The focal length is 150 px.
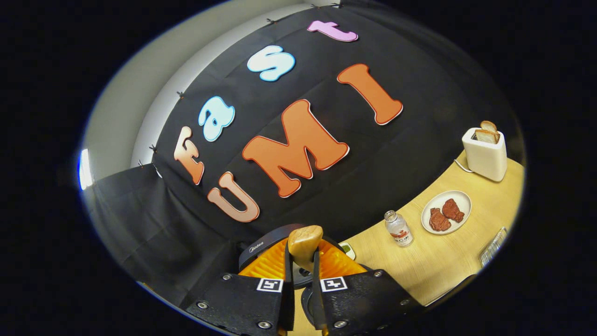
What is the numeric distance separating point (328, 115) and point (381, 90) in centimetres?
27.0

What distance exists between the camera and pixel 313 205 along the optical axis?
64.8 centimetres

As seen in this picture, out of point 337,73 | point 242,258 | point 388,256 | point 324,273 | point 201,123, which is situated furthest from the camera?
point 201,123

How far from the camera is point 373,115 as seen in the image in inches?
19.46

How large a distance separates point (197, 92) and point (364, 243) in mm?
1243

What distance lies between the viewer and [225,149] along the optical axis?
641mm

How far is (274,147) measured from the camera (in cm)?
59.0

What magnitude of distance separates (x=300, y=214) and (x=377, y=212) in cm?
36.7

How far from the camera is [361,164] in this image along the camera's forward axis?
0.559m

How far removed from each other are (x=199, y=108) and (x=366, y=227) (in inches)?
44.83

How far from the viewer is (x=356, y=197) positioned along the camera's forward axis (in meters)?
0.603

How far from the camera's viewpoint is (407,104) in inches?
17.59

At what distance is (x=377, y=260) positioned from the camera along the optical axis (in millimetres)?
395

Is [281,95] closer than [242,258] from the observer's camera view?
No

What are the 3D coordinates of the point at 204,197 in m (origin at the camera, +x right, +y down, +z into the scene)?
(-0.620, 0.189, 0.803)

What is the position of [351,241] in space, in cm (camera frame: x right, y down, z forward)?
(25.1, 37.7, 61.1)

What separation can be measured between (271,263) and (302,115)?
1.820ft

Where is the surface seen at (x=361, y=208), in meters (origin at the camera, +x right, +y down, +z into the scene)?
(0.281, 0.190, 0.613)

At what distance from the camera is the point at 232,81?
540mm

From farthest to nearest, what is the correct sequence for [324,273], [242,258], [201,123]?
[201,123], [242,258], [324,273]

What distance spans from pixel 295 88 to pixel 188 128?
2.147 ft

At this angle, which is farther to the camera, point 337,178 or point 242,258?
point 337,178

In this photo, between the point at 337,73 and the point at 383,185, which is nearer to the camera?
the point at 337,73
